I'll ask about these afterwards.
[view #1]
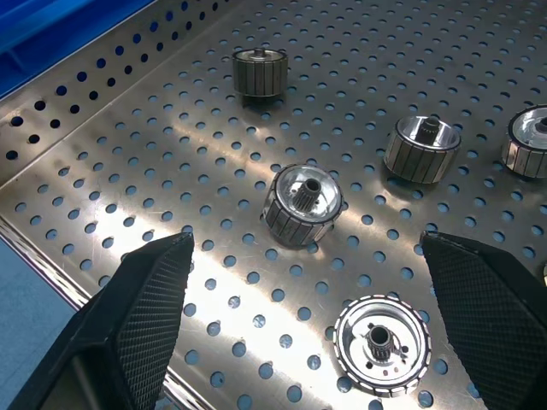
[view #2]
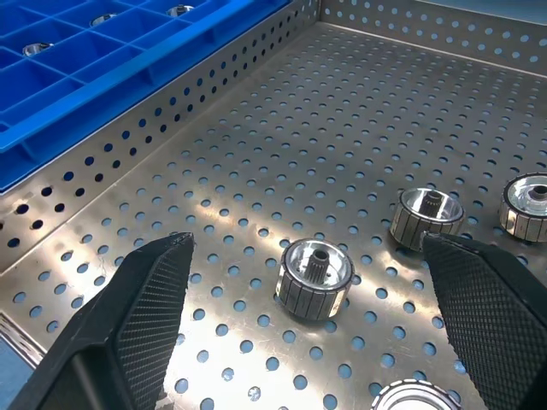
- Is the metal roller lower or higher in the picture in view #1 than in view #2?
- Higher.
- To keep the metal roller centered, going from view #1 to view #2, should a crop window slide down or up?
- Down.
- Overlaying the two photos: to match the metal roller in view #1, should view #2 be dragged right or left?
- Right.
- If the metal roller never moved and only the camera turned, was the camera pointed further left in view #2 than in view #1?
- No.
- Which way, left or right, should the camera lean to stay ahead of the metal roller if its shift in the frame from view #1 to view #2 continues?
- Left.
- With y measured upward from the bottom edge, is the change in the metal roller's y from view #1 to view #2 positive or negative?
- Negative.
